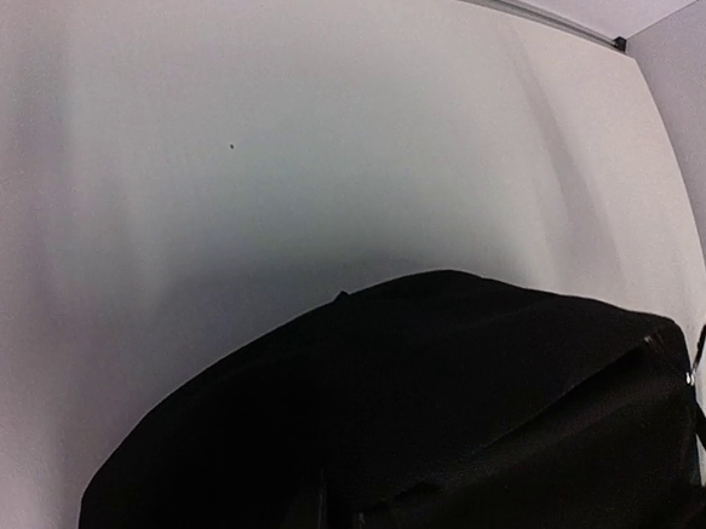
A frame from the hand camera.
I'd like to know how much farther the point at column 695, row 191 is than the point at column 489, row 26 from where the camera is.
193 millimeters

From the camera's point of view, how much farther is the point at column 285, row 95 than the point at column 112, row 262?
53 millimeters

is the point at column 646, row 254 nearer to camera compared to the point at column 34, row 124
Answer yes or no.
No

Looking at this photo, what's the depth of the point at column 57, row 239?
151 millimeters

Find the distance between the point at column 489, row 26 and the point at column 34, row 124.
361 millimeters

